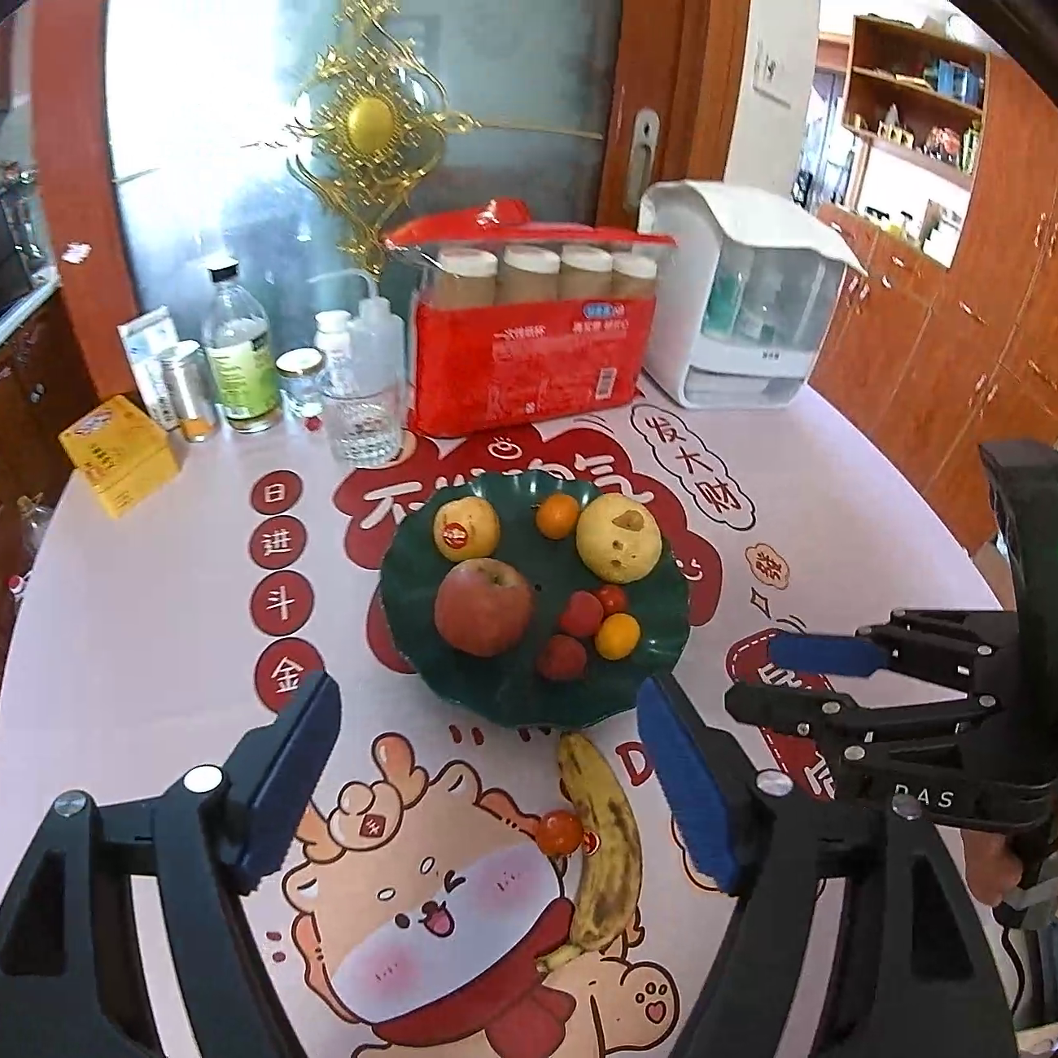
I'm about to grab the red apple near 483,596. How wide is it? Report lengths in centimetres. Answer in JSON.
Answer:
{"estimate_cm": 6.4}
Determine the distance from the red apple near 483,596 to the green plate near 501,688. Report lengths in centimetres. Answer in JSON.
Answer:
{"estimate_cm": 6.7}
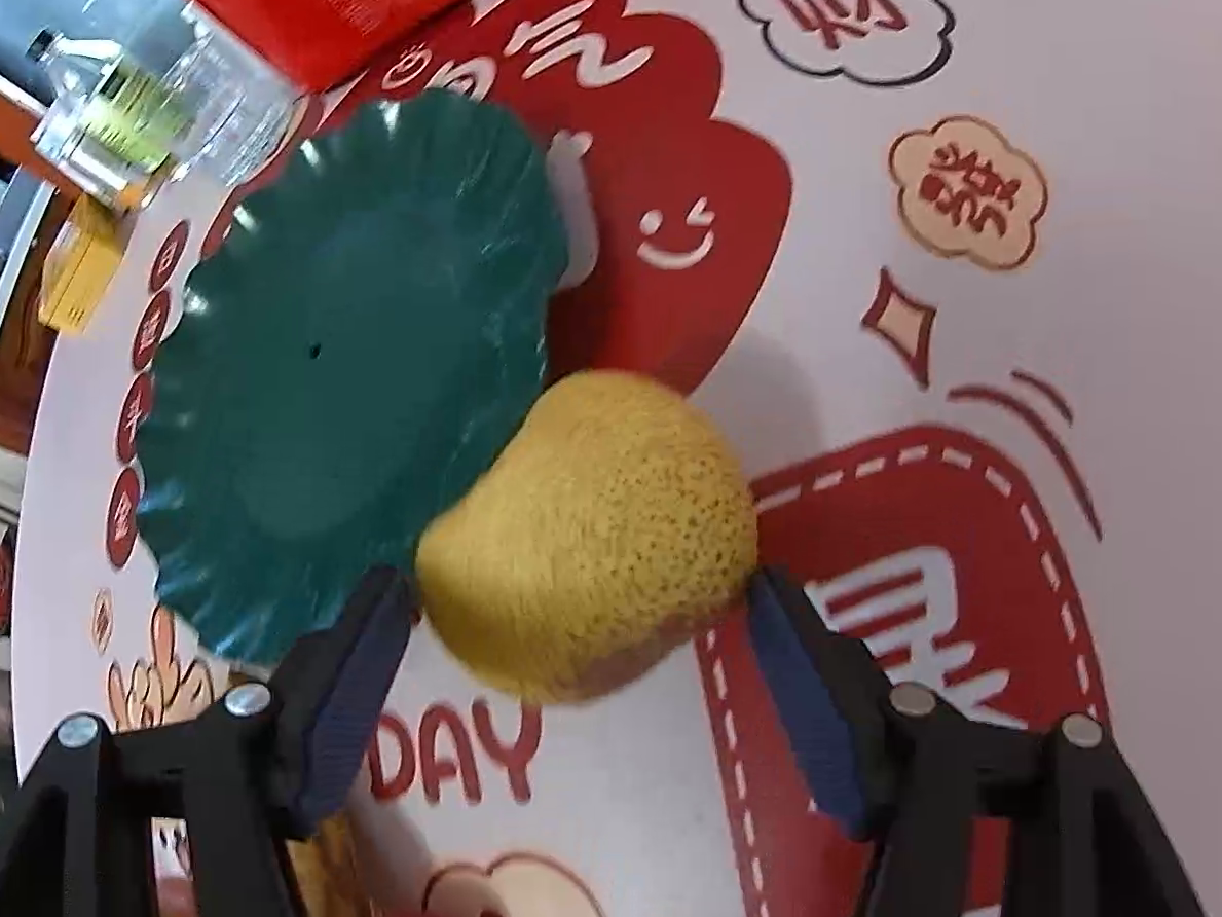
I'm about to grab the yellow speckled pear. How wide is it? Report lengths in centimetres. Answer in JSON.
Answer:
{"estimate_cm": 6.9}
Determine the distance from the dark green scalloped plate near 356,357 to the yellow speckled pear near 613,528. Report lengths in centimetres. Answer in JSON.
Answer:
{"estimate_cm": 15.3}
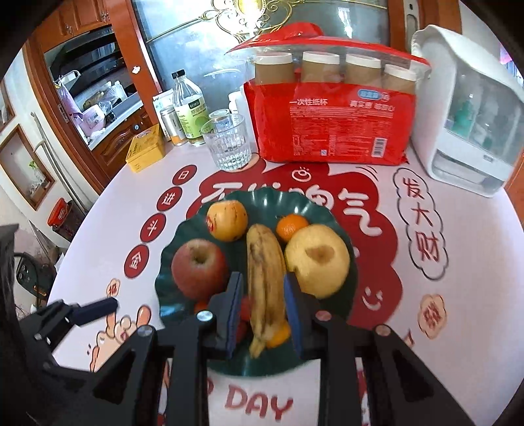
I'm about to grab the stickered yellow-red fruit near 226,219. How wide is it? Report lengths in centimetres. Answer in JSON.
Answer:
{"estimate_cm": 5.1}
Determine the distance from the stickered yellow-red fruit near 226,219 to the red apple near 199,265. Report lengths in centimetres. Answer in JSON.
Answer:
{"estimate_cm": 6.3}
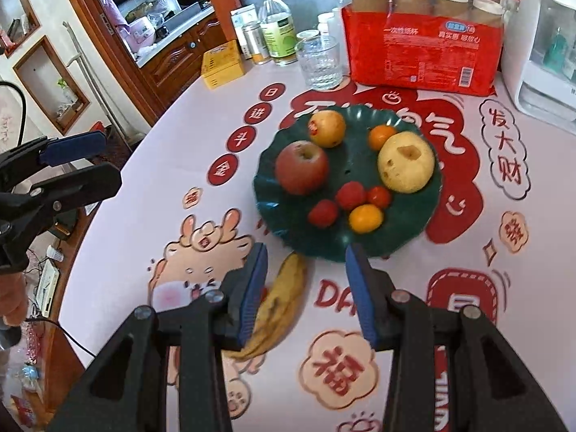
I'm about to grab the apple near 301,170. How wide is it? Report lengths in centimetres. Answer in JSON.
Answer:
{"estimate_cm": 6.5}
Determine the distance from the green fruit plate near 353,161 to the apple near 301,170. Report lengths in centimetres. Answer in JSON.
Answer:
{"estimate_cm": 8.7}
